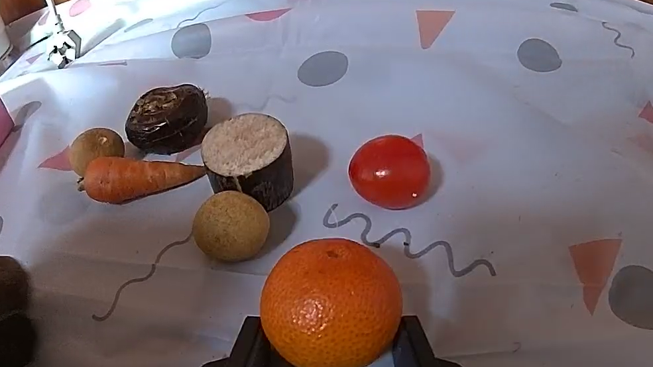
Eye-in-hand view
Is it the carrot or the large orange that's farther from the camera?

the carrot

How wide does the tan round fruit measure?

2.6cm

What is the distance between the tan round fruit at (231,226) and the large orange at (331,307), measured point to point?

5.3cm

